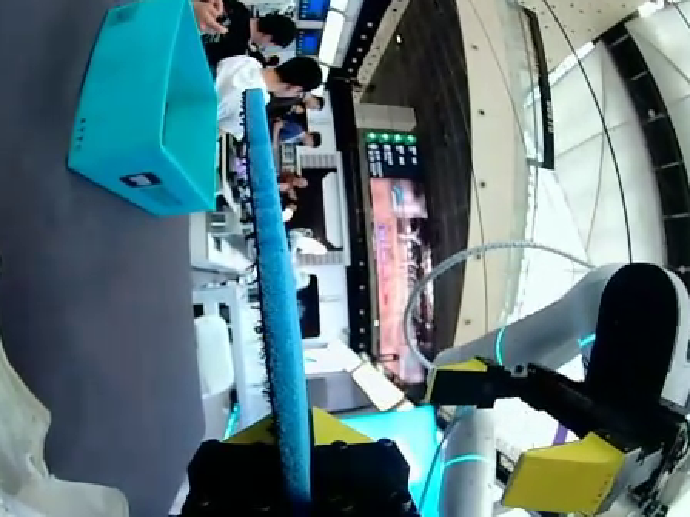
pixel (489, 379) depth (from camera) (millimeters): 168
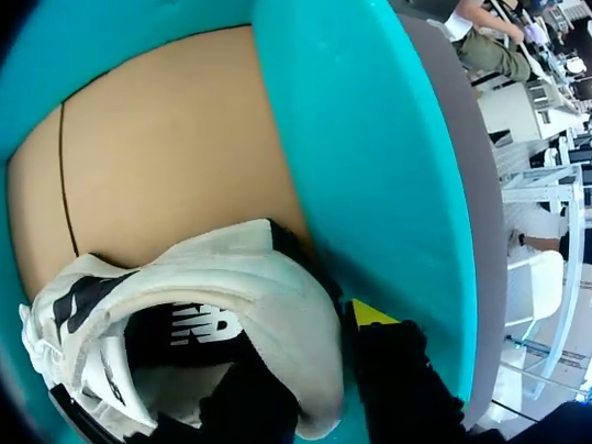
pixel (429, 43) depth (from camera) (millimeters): 214
